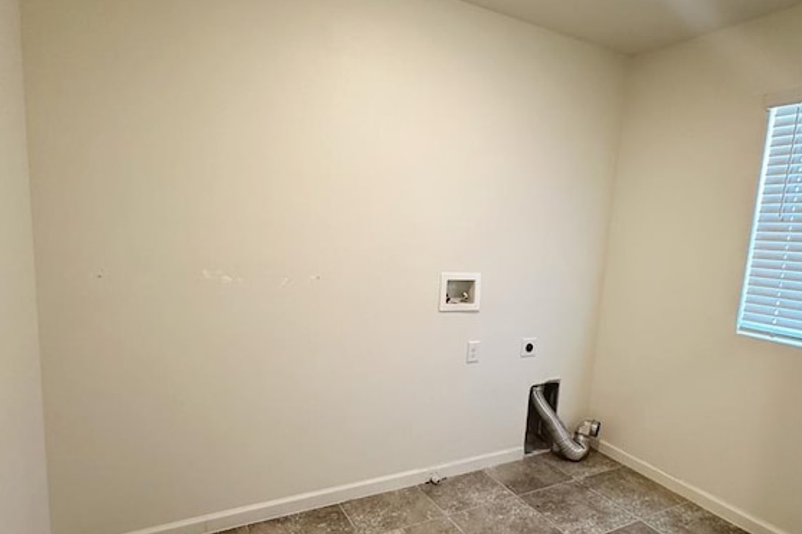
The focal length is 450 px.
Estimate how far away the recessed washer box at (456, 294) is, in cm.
252.3
